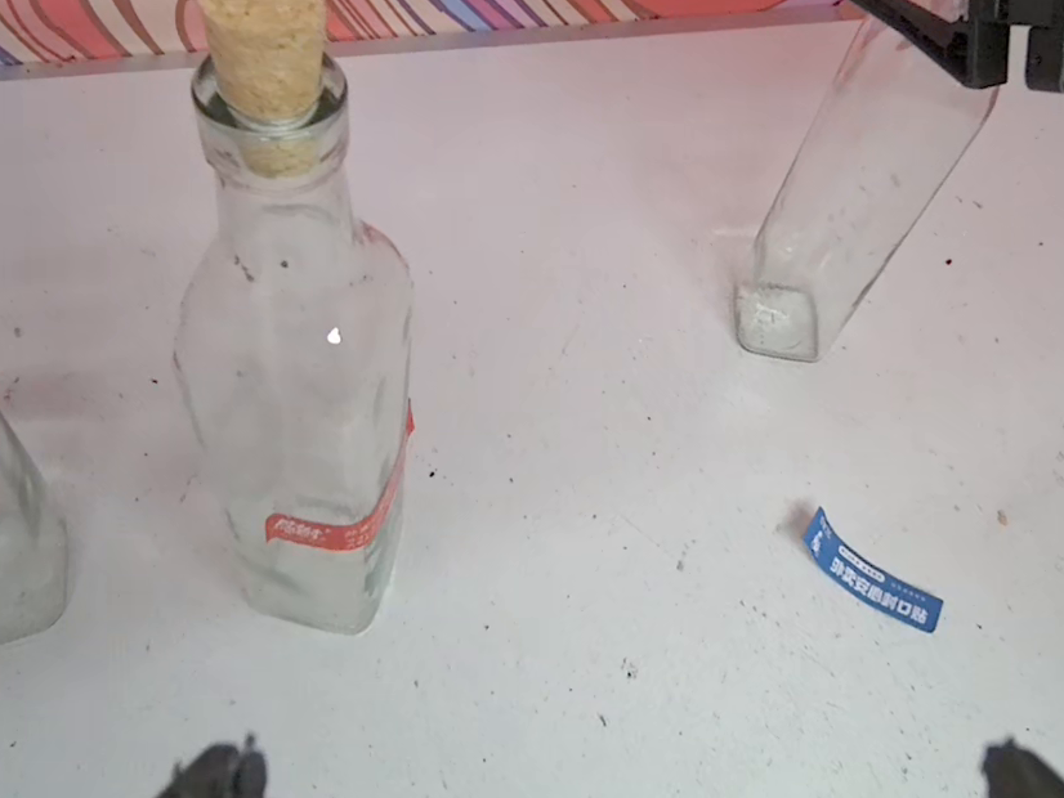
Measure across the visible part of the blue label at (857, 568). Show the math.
Physical span ≈ 7.6 cm
Edges: (805, 528), (936, 628)
Span in the image = sqrt((936 - 805)^2 + (628 - 528)^2) = 165 px
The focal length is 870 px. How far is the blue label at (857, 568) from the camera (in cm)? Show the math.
Depth = focal length * physical span / span in the image = 870 * 7.6 / 165 = 40.1 cm
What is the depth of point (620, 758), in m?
0.36
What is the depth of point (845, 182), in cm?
40.9
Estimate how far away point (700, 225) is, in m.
0.54
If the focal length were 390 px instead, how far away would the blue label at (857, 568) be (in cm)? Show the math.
Depth = focal length * physical span / span in the image = 390 * 7.6 / 165 = 18.0 cm
